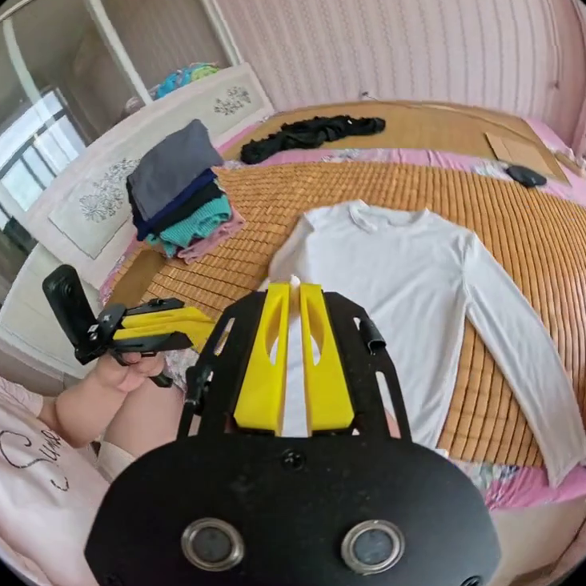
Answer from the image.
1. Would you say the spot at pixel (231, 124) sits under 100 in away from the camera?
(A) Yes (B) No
(A) Yes
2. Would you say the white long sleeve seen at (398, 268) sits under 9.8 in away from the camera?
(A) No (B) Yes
(A) No
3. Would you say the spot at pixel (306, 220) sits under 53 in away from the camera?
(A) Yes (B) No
(A) Yes
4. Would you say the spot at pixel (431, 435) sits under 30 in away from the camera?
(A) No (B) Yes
(B) Yes
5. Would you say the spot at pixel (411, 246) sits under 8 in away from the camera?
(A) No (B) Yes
(A) No
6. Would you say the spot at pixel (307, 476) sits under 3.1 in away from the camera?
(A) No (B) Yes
(B) Yes
